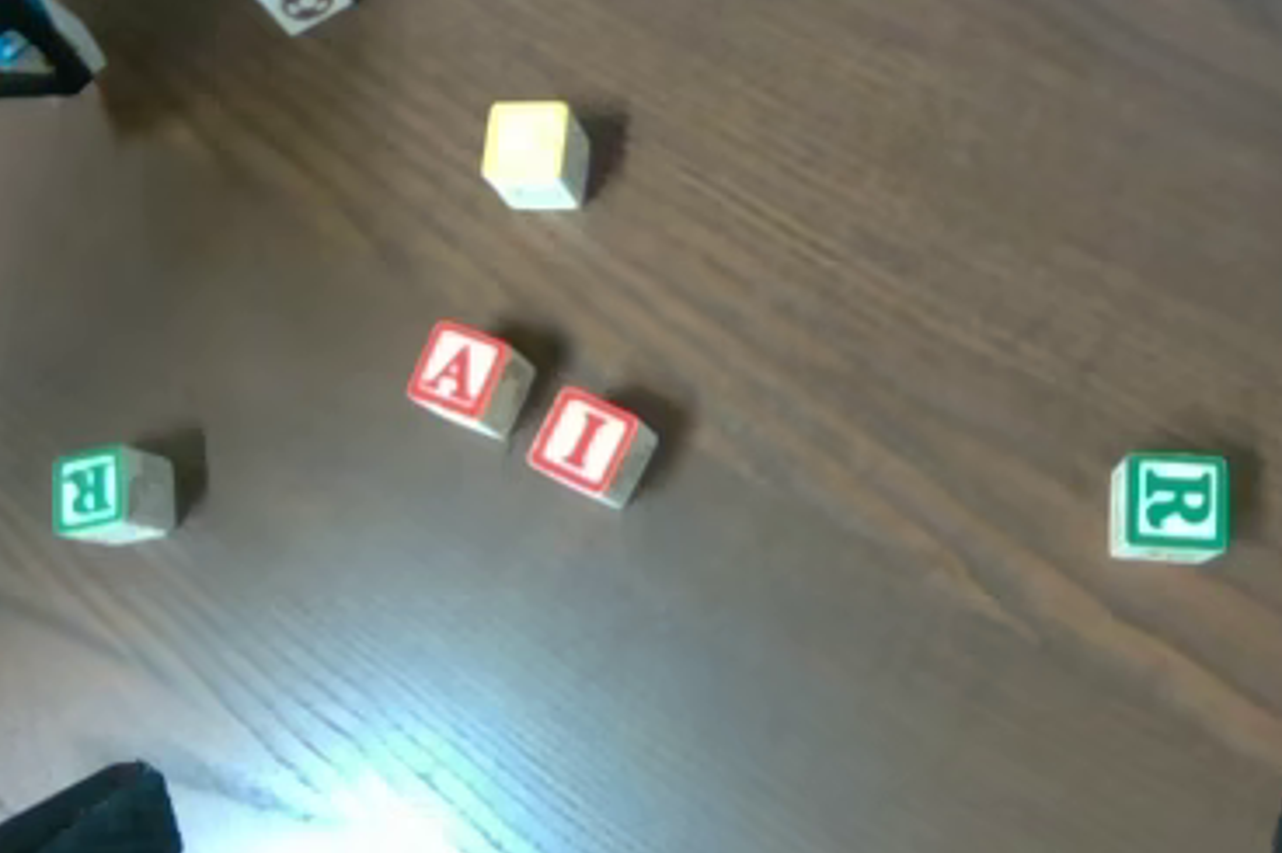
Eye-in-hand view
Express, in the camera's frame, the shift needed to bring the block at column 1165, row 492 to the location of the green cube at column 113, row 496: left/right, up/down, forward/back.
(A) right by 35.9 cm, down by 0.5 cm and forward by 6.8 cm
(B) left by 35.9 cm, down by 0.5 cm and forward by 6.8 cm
B
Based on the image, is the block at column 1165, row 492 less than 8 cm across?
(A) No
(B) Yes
B
